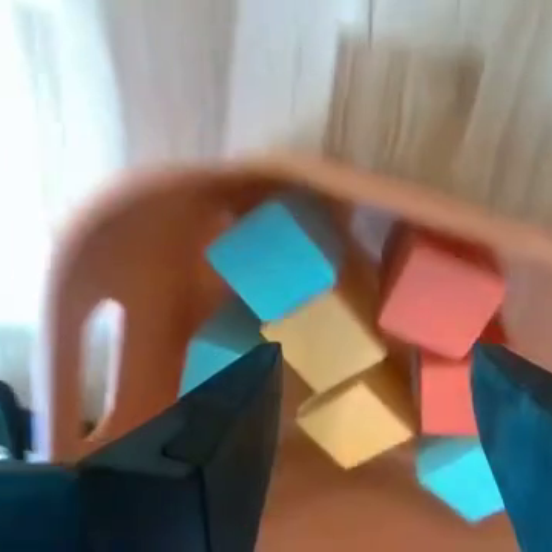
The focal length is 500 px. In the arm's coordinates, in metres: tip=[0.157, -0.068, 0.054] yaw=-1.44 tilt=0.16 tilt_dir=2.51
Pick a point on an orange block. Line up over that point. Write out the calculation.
Orange block: pixel (443, 285)
Spot straight below the gripper: (387, 269)
Error right in the picture ≈ 0.017 m
Error up in the picture ≈ -0.001 m
Picture right, in the arm's axes = (cos(yaw), sin(yaw)) = (cos(-1.44), sin(-1.44)) = (0.130, -0.991)
Picture up, in the arm's axes = (-sin(yaw), cos(yaw)) = (0.991, 0.130)
Move = error right × picture right + error up × picture up = 0.017 × (0.130, -0.991) + (-0.001) × (0.991, 0.130) = (0.001, -0.017) m
Target = tip + move = (0.157, -0.068) + (0.001, -0.017) = (0.158, -0.085) m
Distance to move = √(0.001² + (-0.017)²) = 0.017 m
Lined up already (within 0.02 m)? 0.017 < 0.02, so yes
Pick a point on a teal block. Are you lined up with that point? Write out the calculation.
Teal block: pixel (457, 480)
Spot straight below the gripper: (387, 269)
Error right in the picture ≈ 0.029 m
Error up in the picture ≈ -0.079 m
Picture right, in the arm's axes = (cos(yaw), sin(yaw)) = (cos(-1.44), sin(-1.44)) = (0.130, -0.991)
Picture up, in the arm's axes = (-sin(yaw), cos(yaw)) = (0.991, 0.130)
Move = error right × picture right + error up × picture up = 0.029 × (0.130, -0.991) + (-0.079) × (0.991, 0.130) = (-0.075, -0.039) m
Target = tip + move = (0.157, -0.068) + (-0.075, -0.039) = (0.082, -0.107) m
Distance to move = √((-0.075)² + (-0.039)²) = 0.085 m
Lined up (within 0.02 m)? 0.085 ≥ 0.02, so no
